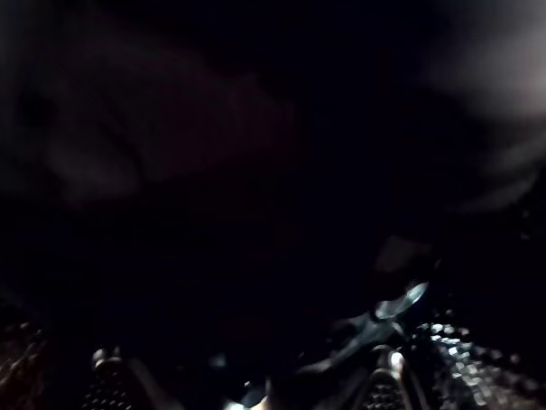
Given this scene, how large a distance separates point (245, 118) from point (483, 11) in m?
0.05

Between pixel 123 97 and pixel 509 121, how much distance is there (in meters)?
0.08

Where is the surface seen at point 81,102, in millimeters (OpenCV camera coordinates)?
(-43, -23, 67)

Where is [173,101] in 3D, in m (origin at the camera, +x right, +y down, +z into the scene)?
(-0.022, -0.023, 0.065)

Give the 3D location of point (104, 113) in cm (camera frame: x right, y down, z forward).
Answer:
(-3.8, -2.1, 6.7)

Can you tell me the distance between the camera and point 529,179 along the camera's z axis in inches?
2.41

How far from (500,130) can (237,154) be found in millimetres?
58

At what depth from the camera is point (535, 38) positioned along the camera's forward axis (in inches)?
2.06

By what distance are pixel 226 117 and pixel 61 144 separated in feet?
0.13

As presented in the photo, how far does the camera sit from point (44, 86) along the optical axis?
65 millimetres

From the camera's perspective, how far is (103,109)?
2.64 inches

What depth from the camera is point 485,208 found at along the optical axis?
0.07 metres

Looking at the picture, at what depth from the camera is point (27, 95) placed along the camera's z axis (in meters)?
0.07

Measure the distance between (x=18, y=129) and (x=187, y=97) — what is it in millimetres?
41

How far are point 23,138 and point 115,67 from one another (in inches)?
1.14

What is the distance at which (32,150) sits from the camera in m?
0.07

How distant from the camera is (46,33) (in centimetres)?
6.1

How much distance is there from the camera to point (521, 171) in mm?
62
